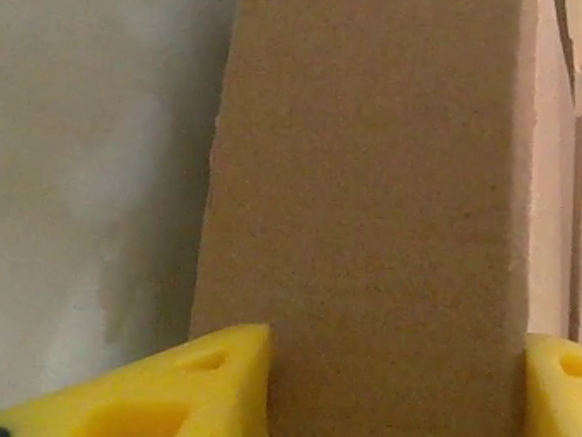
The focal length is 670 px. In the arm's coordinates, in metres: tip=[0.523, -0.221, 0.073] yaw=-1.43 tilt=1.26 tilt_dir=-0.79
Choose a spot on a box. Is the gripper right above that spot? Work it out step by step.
Box: pixel (389, 212)
Where the gripper would land: (119, 339)
Error right in the image ≈ -0.004 m
Error up in the image ≈ 0.021 m
Image right, in the arm's axes = (cos(yaw), sin(yaw)) = (cos(-1.43), sin(-1.43)) = (0.140, -0.990)
Image up, in the arm's axes = (-sin(yaw), cos(yaw)) = (0.990, 0.140)
Move = error right · image right + error up · image up = -0.004 · (0.140, -0.990) + 0.021 · (0.990, 0.140) = (0.020, 0.007) m
Goal = tip + move = (0.523, -0.221) + (0.020, 0.007) = (0.543, -0.214) m
Distance to move = √(0.020² + 0.007²) = 0.021 m
Lined up (within 0.02 m)? 0.021 ≥ 0.02, so no
